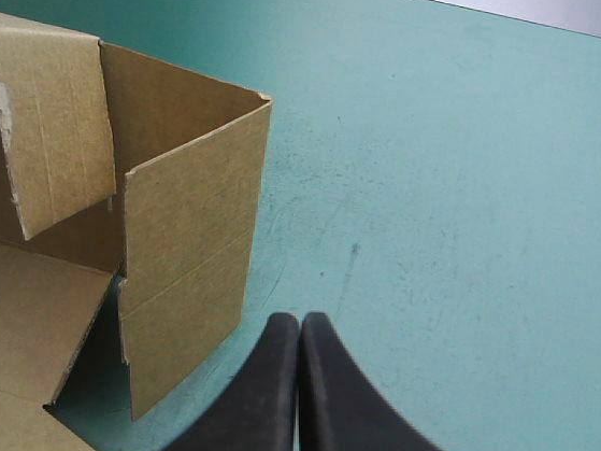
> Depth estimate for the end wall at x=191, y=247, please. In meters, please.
0.284 m.
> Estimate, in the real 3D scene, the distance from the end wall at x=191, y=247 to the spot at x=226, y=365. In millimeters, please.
138 mm.
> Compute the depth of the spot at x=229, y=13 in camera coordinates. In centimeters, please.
58.6 cm.
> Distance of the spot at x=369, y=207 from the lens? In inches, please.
18.6 in.
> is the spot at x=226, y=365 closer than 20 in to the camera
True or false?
True.
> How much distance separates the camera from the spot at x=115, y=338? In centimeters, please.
39.0 cm.
